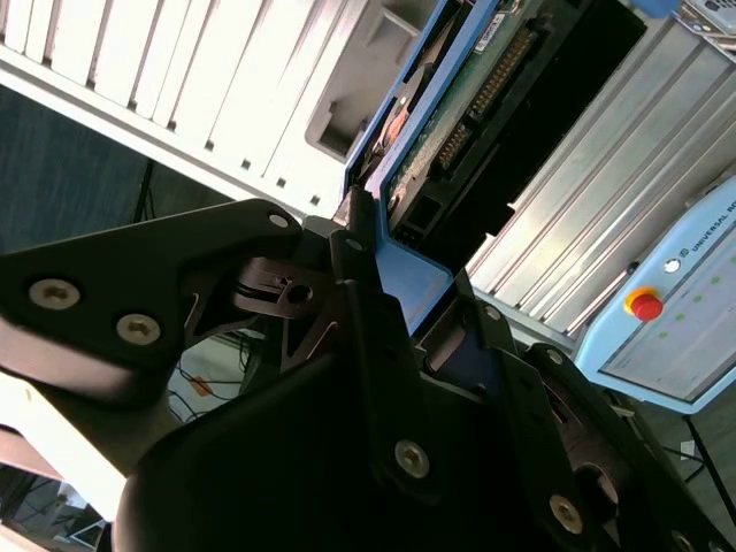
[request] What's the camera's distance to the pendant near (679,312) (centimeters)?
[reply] I'd estimate 51.9 centimeters.
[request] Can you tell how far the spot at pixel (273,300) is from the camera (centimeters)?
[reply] It's roughly 11.3 centimeters from the lens.
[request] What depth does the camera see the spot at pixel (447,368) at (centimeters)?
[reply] Depth: 12.5 centimeters.
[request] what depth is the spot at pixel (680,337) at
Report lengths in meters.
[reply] 0.540 meters, roughly.
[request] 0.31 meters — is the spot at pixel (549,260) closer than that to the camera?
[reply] nope
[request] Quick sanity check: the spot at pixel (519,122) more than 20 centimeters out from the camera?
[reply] nope
